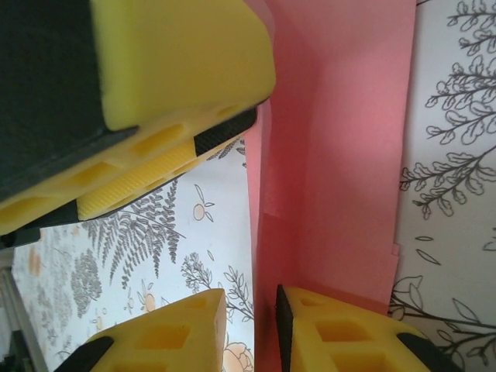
Input: Relative to the TCP, is the pink paper seen at (x=326, y=180) off to the right?
Output: Yes
Input: Robot, how far up or down in your own frame do you need to shift to line up with the pink paper seen at (x=326, y=180)?
Output: Up by 3.3 cm
Input: What move do the gripper fingers need, in their own frame, to reach the orange printed flower seen at (x=238, y=358)?
Output: Left by 0.6 cm, down by 3.9 cm, forward by 0.8 cm
Input: How far in front of the end effector tip, along its axis, is the pink paper seen at (x=326, y=180)?
Output: Around 1.6 cm
